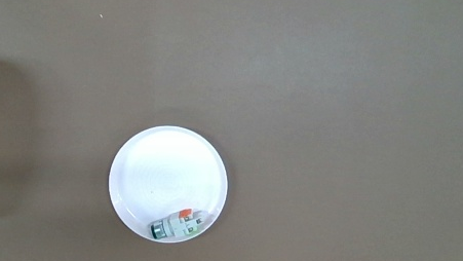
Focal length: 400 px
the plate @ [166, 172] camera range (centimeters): 63.1
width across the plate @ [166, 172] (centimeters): 18.5
